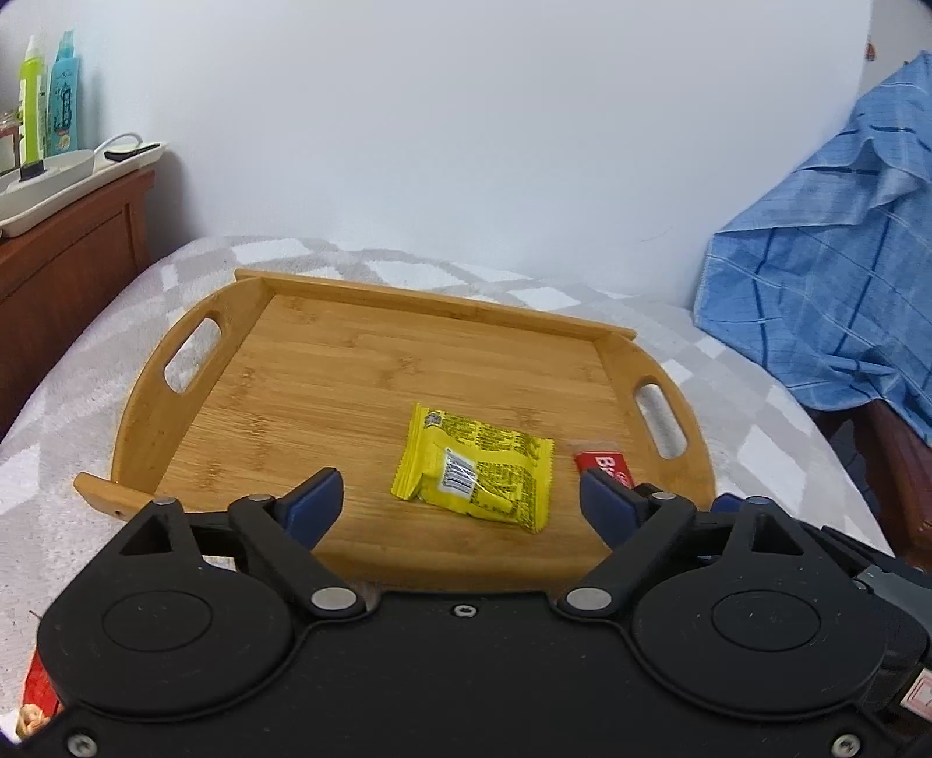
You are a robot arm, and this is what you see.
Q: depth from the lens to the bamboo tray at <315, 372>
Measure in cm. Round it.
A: Looks like 30 centimeters.
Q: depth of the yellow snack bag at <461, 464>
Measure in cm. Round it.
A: Looks like 23 centimeters.
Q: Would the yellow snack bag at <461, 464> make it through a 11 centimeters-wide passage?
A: yes
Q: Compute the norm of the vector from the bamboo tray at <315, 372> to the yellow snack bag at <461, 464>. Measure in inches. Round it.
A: Estimated: 5 inches.
